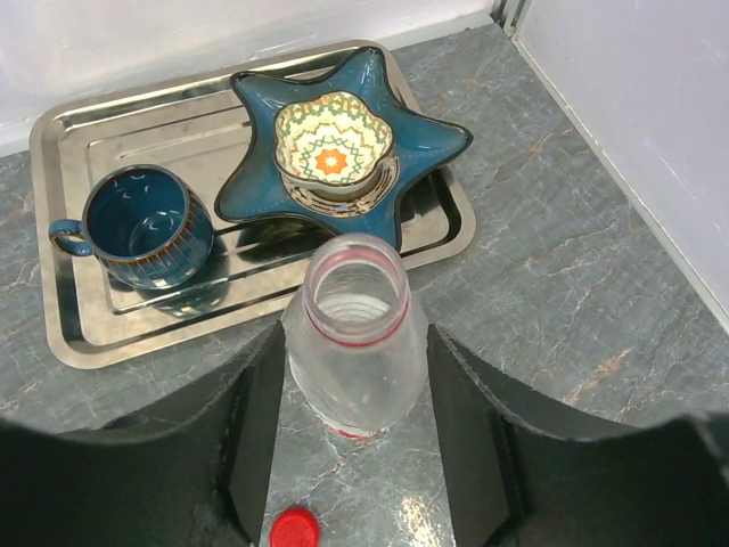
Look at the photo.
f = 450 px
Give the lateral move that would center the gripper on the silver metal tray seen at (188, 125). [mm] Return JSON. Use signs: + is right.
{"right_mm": -161}

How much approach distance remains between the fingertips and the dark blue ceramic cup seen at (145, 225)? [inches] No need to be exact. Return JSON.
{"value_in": 7}

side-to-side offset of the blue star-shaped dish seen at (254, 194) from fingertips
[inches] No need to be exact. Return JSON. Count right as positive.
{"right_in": -3}

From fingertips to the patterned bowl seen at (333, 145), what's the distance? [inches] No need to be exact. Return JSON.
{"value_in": 11}

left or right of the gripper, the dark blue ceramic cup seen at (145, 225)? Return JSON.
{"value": "left"}

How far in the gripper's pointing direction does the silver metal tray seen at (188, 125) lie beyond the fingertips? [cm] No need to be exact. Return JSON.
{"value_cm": 30}

